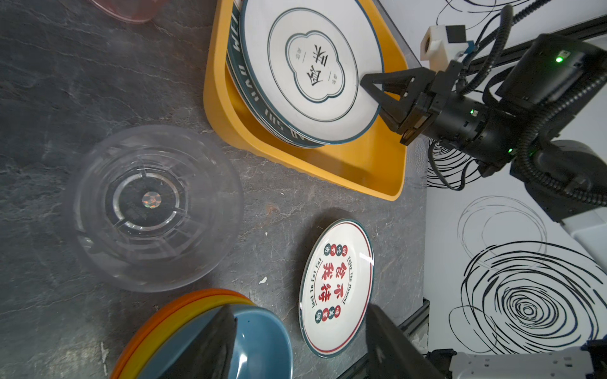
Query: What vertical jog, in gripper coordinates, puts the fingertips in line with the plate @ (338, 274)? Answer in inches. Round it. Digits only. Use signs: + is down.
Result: 8
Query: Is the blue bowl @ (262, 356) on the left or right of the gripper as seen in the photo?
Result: left
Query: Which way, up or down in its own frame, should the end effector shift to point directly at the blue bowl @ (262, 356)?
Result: down
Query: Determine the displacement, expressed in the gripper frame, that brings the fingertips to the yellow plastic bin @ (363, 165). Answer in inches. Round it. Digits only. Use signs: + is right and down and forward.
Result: [5, 2, 13]
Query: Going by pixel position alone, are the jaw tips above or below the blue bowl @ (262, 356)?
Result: Above.
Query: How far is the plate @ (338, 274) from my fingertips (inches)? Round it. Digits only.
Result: 11
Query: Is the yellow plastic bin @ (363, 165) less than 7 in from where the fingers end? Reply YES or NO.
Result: NO.
